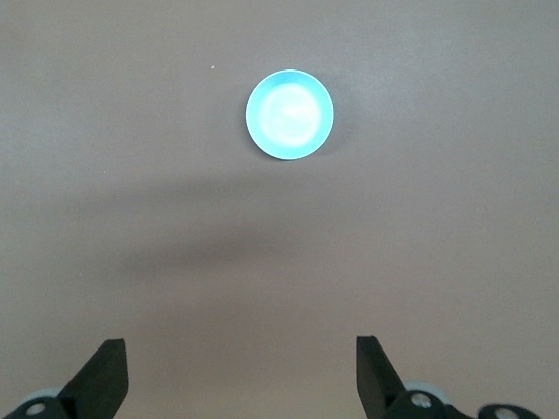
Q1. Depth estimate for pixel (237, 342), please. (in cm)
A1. 65.6 cm

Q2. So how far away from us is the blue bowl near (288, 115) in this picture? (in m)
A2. 0.567 m

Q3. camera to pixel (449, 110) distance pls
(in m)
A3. 0.563 m

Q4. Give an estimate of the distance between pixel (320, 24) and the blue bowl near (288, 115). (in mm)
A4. 134 mm

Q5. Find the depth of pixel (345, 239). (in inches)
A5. 24.0 in

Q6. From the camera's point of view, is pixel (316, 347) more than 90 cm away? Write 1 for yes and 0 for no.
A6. 0

